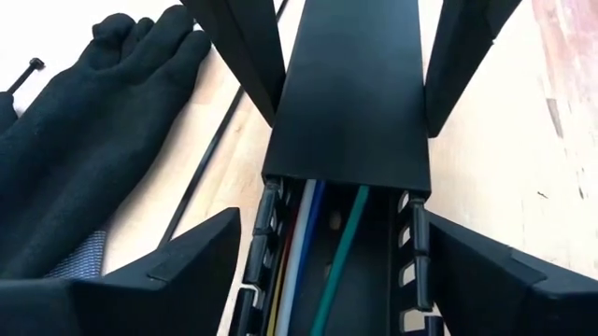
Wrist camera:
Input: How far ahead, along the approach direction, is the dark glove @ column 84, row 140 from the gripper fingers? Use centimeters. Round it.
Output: around 6 centimeters
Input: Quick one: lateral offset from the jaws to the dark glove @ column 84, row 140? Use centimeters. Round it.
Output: left by 12 centimeters
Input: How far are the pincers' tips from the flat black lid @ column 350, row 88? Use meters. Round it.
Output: around 0.05 meters
